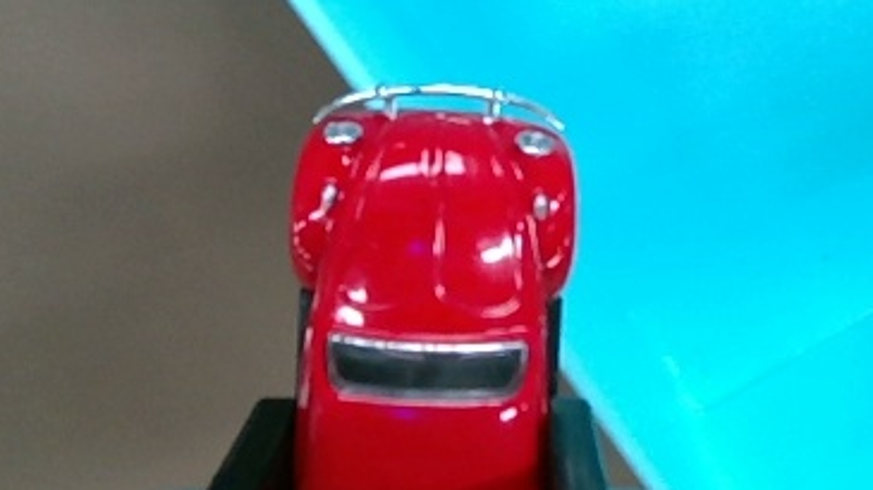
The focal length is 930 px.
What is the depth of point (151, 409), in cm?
34.7
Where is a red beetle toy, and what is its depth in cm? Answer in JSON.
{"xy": [426, 376], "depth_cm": 12.7}
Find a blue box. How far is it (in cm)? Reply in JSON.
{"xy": [721, 17], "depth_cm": 32.3}
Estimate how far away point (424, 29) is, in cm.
30.9
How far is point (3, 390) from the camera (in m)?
0.337
